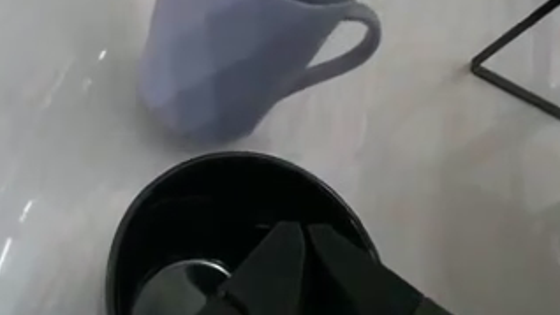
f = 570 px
the point at (18,108) distance from lens: 32.8 cm
range to the point at (4,27): 34.8 cm
the point at (421,256) depth (from camera): 39.1 cm
Distance (the point at (446,196), the point at (455,58)): 14.3 cm
